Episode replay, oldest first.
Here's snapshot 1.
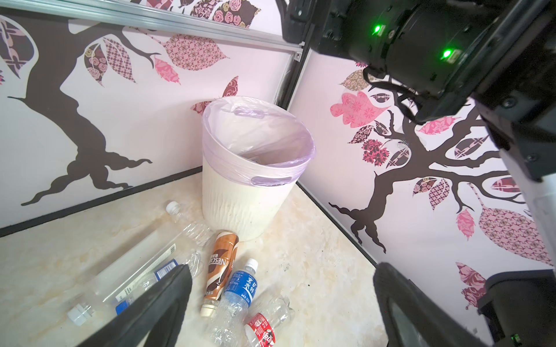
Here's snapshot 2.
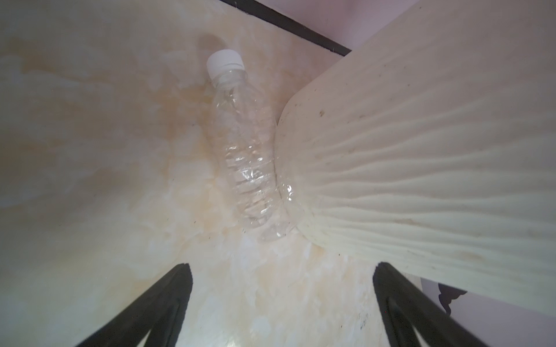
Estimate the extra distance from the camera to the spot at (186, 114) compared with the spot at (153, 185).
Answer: Depth difference is 0.022 m.
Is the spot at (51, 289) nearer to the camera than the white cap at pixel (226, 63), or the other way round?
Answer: Closer: the spot at (51, 289)
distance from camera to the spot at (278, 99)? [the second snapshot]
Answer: I'd estimate 0.242 m.
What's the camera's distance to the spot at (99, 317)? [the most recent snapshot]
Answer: I'd say 0.118 m.
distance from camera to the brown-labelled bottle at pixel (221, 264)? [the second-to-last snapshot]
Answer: About 0.444 m.
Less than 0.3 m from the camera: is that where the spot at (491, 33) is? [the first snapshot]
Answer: Yes.
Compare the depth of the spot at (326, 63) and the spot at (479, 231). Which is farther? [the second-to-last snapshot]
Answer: Farther: the spot at (326, 63)
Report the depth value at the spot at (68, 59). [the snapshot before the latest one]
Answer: Close to 0.347 m.
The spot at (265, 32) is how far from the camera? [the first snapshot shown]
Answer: Roughly 0.550 m.
